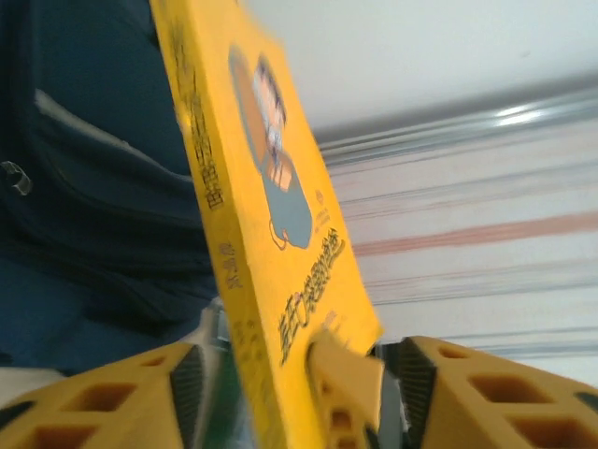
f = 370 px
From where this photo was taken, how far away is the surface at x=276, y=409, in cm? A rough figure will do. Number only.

13

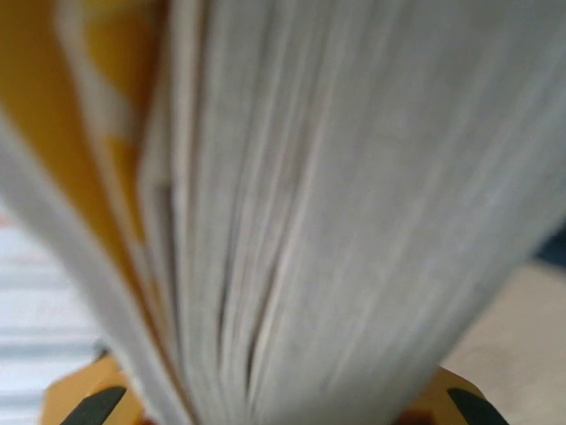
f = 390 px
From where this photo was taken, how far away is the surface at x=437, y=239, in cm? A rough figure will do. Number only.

5

